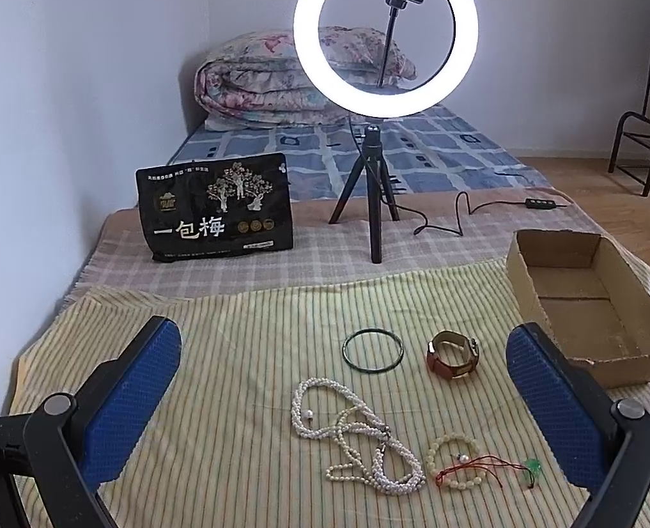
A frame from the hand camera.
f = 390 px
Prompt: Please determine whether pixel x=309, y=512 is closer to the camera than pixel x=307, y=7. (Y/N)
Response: Y

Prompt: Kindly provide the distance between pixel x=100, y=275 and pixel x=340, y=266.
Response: 0.375 m

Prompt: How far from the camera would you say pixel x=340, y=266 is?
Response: 0.578 m

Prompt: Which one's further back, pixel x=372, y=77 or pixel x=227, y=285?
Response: Pixel x=372, y=77

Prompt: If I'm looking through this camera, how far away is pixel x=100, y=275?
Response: 0.545 m

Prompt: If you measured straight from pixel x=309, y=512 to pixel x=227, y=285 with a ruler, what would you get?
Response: 0.335 m

